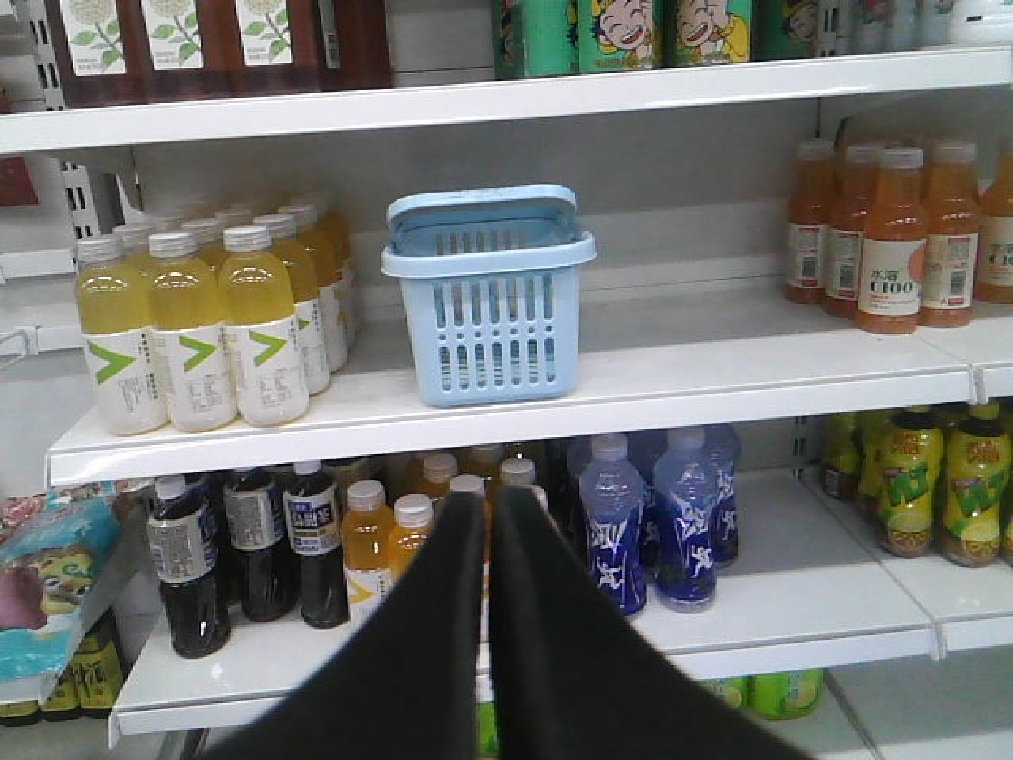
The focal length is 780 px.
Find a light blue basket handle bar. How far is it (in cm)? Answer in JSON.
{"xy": [491, 262], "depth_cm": 68.2}
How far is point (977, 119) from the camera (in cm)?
103.5
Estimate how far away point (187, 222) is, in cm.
76.6
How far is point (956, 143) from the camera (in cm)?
83.8
